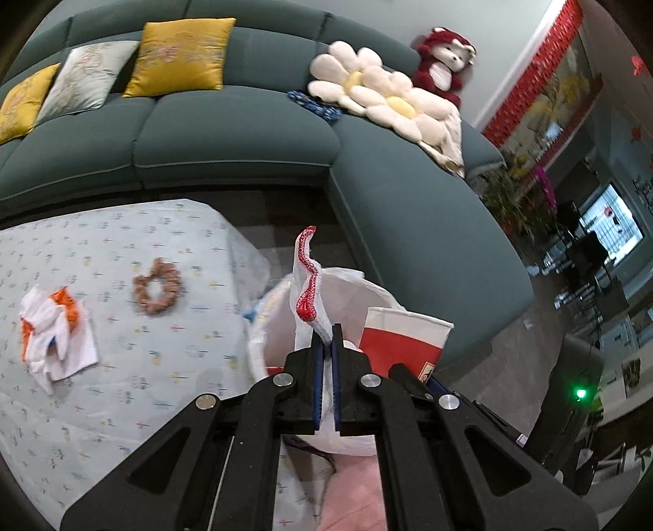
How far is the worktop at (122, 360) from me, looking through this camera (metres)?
0.211m.
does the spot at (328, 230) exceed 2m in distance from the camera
No.
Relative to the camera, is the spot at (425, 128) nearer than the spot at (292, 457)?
No.
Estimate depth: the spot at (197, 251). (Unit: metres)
0.336m.
